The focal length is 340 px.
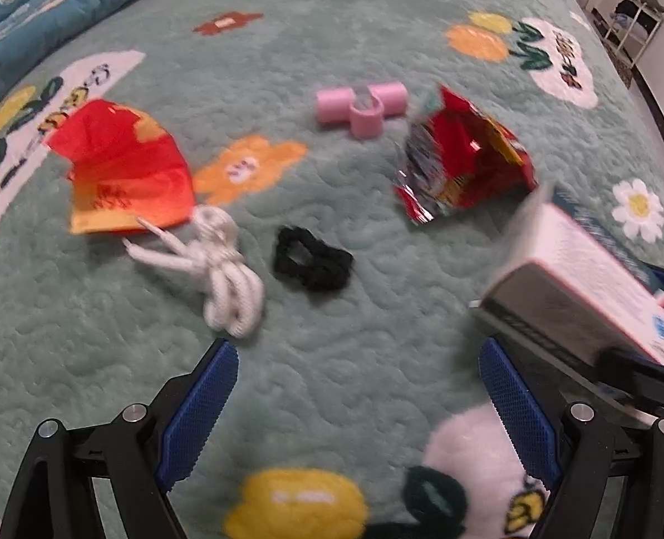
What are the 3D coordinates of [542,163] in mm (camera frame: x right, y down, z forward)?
(166, -83, 226)

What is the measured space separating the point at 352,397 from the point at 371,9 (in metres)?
0.44

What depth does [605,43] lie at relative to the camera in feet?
4.45

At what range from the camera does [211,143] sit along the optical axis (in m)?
0.25

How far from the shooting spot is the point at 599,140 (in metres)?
0.24

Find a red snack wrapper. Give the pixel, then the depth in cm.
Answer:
(458, 163), 17.5 cm

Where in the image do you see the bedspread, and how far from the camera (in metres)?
(79, 346), 0.171 metres

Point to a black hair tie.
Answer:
(311,261)

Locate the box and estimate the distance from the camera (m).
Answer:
[580,280], 0.102 m

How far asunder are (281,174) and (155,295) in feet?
0.38

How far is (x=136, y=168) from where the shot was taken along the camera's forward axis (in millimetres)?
203

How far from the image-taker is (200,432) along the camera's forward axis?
0.09 metres

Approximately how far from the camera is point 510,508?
0.435 ft

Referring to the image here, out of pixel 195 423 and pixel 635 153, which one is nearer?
pixel 195 423

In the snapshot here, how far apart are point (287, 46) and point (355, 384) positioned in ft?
1.08

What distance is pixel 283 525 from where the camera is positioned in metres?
0.14

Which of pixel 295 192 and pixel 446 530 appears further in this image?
pixel 295 192

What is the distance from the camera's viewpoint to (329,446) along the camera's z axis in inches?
6.12

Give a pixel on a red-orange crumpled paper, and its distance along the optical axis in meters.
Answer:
(130, 169), 0.199 meters

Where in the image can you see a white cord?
[219,263]

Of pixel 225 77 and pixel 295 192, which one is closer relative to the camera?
pixel 295 192

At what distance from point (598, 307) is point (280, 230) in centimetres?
17.1

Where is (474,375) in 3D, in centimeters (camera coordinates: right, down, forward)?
(7.7, 5.9, 16.9)
